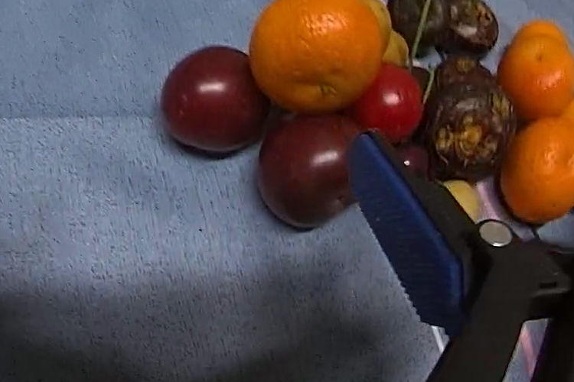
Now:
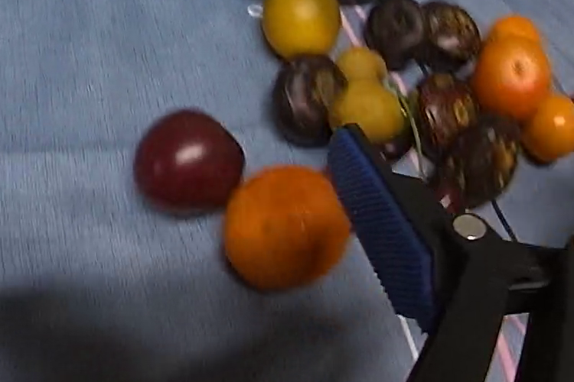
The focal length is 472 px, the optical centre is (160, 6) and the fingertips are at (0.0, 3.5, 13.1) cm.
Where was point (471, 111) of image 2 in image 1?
[491, 93]
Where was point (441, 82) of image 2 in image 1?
[463, 65]
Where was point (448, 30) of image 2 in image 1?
[467, 18]
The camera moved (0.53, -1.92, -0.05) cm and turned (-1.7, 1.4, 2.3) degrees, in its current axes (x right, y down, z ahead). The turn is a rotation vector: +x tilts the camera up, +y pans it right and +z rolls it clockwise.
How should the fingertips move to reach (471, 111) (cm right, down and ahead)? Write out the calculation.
Same point in image 1: (491, 93)
Lens distortion: too large to triangulate
Estimated depth ≈ 17.4 cm
Right of the camera ≈ 13.9 cm
Down from the camera ≈ 4.7 cm
From the fingertips = (right, down, depth) - fingertips = (13.9, 4.7, 17.4) - (0.0, 3.5, 13.1) = (13.9, 1.2, 4.3) cm
Would the fingertips close on that exact spot? no
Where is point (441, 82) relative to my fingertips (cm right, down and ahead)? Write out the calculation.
Same point in image 1: (463, 65)
Lens distortion: too large to triangulate
Estimated depth ≈ 18.4 cm
Right of the camera ≈ 12.8 cm
Down from the camera ≈ 3.5 cm
From the fingertips = (right, down, depth) - fingertips = (12.8, 3.5, 18.4) - (0.0, 3.5, 13.1) = (12.8, 0.0, 5.3) cm
Would the fingertips close on that exact spot? no
